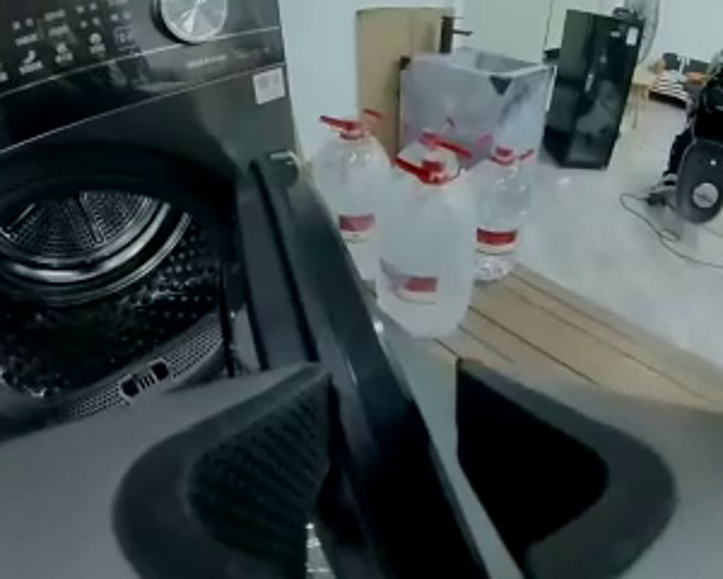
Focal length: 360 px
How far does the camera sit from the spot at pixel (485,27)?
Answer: 177.2 centimetres
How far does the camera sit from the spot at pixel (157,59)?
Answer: 25.6 centimetres
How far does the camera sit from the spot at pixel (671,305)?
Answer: 123.6 centimetres
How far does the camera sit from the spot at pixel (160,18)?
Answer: 23.4 centimetres
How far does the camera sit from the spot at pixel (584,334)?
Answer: 109.0 centimetres
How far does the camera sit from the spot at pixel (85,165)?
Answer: 27.2 centimetres
